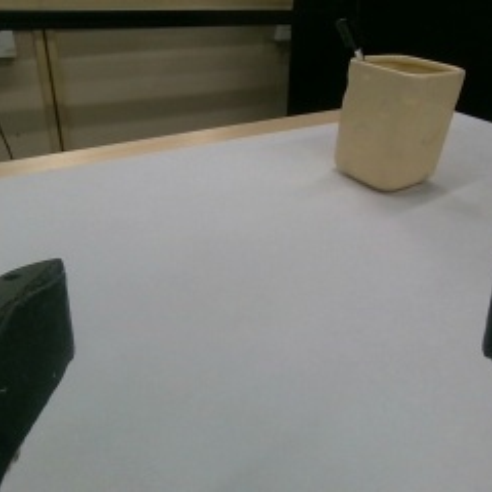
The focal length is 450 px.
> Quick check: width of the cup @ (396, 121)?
10 centimeters.
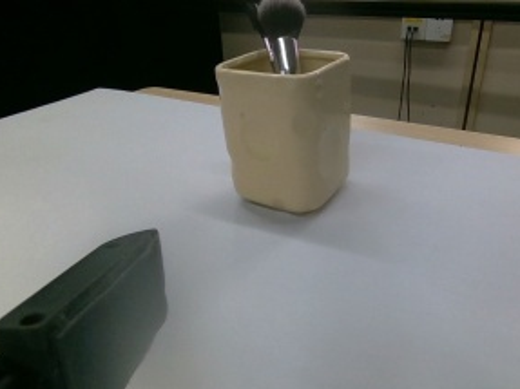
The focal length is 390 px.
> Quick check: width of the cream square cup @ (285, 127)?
9 centimeters.
